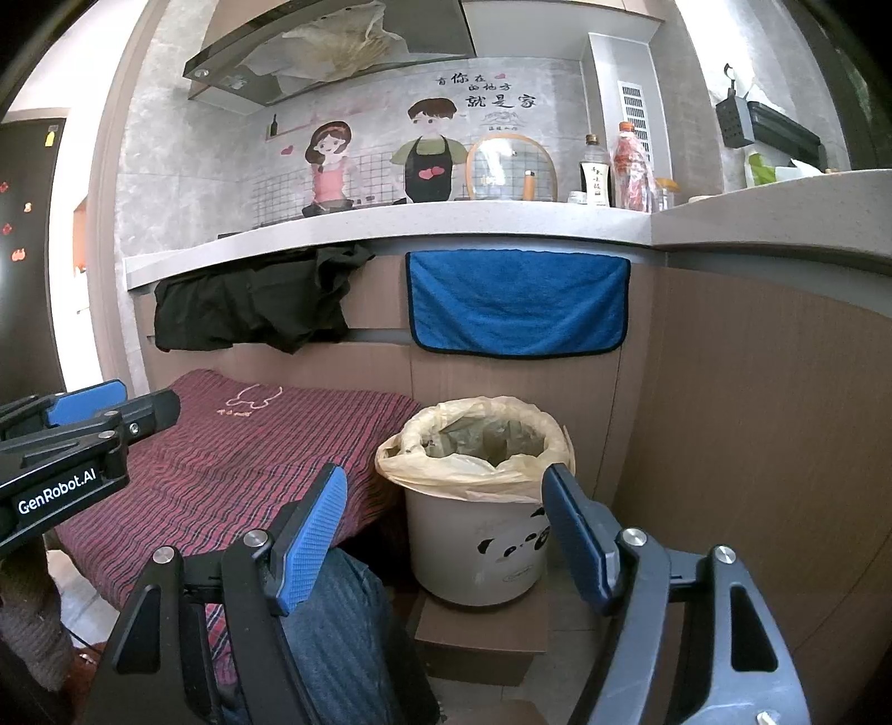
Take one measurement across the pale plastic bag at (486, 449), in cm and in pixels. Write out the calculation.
Real size: about 26.7 cm
Endpoints: (377, 449), (572, 449)
Size in the image = 572 - 377 = 195 px
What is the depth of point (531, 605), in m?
0.463
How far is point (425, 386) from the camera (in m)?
0.608
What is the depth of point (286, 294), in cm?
55.9
